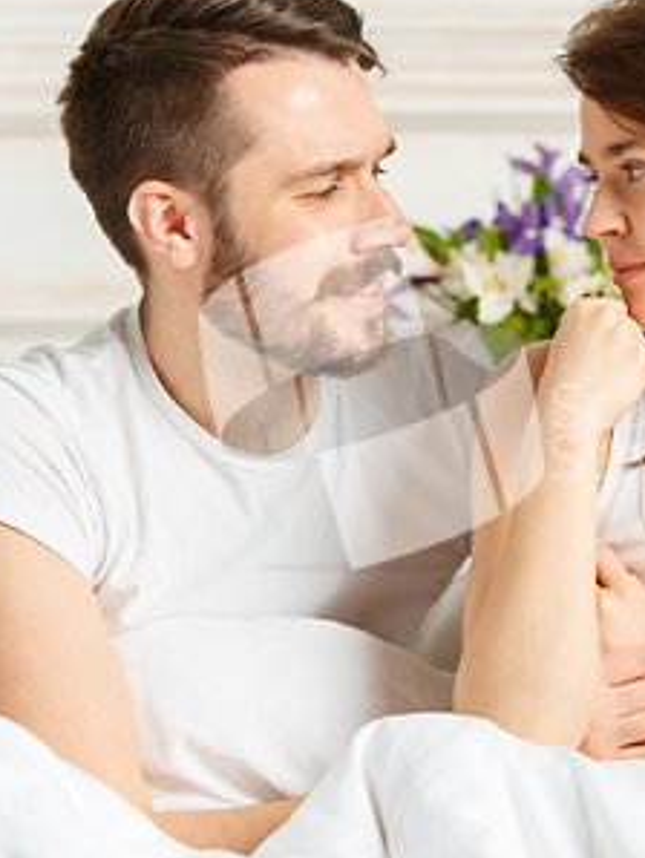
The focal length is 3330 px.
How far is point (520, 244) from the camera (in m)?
2.314
